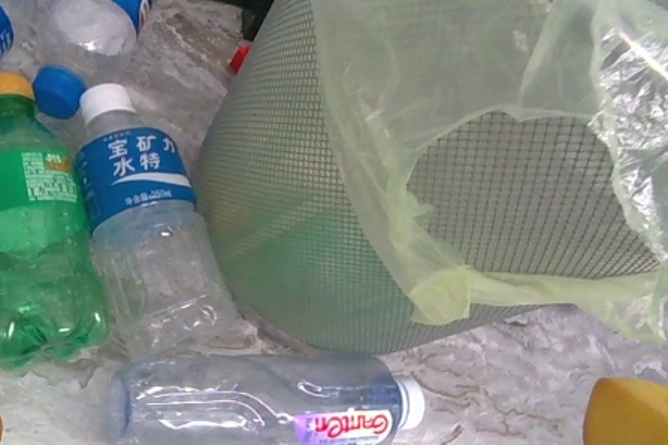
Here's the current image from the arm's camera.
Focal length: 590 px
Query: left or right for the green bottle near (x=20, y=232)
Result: left
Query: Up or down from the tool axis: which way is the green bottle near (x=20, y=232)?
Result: down
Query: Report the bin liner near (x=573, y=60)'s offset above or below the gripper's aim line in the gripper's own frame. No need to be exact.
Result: up 4 cm
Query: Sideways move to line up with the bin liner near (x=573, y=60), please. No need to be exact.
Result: right 6 cm
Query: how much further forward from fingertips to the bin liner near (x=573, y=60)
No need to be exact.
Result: 6 cm
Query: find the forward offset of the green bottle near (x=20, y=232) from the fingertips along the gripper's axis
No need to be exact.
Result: 18 cm
